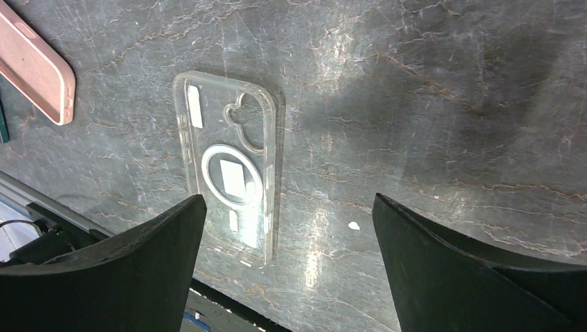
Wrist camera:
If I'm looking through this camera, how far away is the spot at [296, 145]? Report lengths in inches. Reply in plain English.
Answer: Its depth is about 7.3 in.
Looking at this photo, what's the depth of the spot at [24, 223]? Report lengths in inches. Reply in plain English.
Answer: Looks like 20.2 in.
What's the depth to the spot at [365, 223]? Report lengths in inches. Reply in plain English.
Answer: I'd say 7.4 in.
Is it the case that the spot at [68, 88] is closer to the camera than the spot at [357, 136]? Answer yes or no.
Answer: no
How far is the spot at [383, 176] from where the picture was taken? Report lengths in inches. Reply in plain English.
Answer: 6.6 in.
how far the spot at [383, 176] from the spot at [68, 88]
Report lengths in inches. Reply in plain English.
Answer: That's roughly 11.0 in.
